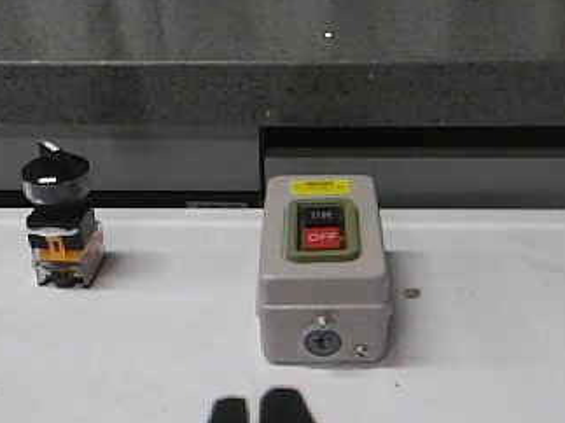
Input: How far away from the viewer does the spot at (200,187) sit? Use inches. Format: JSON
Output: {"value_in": 21.2}
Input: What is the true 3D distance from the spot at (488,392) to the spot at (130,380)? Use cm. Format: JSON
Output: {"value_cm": 16.0}
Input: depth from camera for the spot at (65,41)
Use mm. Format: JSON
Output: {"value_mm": 520}
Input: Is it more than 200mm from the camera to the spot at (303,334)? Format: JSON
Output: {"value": true}
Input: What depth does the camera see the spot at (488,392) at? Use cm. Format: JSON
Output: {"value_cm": 37.9}
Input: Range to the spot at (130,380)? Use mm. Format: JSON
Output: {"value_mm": 391}
